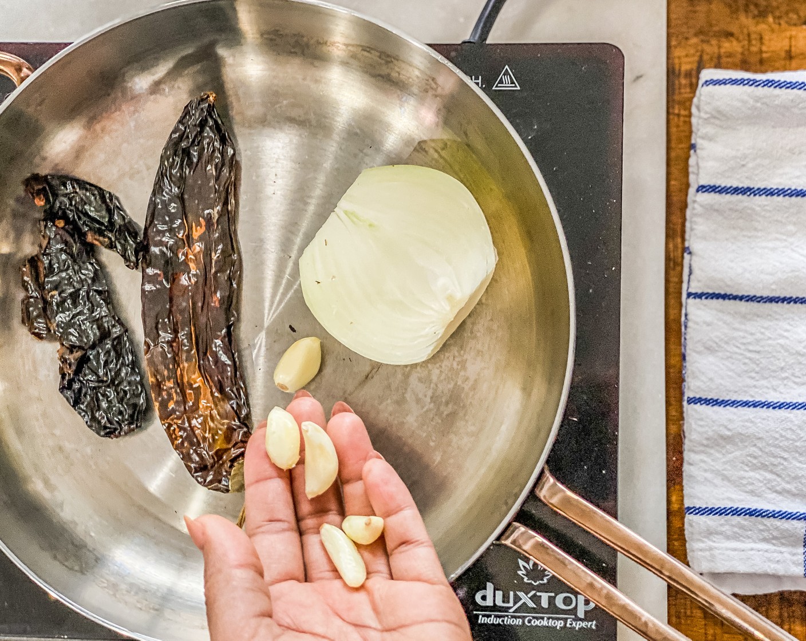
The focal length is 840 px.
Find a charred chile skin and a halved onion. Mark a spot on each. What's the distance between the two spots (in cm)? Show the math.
Charred chile skin: at (197, 297), depth ≈ 38.4 cm
Halved onion: at (399, 262), depth ≈ 38.2 cm
Gap across the image ≈ 9.4 cm
Depth gap = 38.4 − 38.2 = 0.2 cm
Total distance = √(gap across the image² + depth gap²) = √(9.4² + 0.2²) = 9.4 cm
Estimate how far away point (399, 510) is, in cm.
33.6
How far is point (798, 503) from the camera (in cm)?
36.5
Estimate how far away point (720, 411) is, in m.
0.368
